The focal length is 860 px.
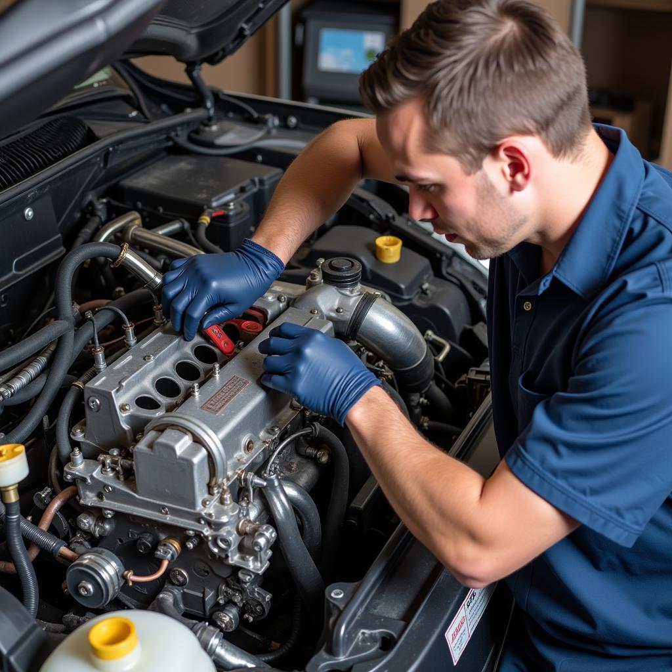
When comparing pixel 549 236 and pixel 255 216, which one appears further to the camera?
pixel 255 216

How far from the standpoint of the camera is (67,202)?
5.94 ft

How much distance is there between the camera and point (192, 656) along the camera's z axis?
3.30 feet

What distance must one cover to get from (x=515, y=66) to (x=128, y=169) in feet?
3.84

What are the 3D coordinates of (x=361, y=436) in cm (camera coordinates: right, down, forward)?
(4, 14, 123)

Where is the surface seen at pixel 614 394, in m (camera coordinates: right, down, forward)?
(0.34, 0.07, 1.06)

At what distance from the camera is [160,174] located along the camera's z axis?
2.03 metres

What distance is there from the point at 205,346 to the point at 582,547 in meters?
0.67

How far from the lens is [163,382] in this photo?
1.38m

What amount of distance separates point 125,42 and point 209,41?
0.94 meters

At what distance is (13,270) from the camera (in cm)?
164

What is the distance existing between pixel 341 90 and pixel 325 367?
3.62m

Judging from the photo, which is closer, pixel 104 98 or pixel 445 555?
pixel 445 555

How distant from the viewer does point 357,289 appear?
152 centimetres

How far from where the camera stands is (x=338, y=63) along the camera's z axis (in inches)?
181

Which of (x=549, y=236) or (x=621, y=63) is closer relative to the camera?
(x=549, y=236)

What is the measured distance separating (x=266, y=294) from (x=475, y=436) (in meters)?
0.46

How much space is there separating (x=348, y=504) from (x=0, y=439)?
57 cm

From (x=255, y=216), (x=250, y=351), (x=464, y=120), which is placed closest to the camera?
(x=464, y=120)

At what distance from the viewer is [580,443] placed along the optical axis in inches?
41.9

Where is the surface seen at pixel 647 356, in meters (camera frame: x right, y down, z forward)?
(0.38, 0.03, 1.05)

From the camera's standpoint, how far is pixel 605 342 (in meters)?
1.09

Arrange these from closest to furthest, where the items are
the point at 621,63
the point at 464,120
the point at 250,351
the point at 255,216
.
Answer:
the point at 464,120
the point at 250,351
the point at 255,216
the point at 621,63
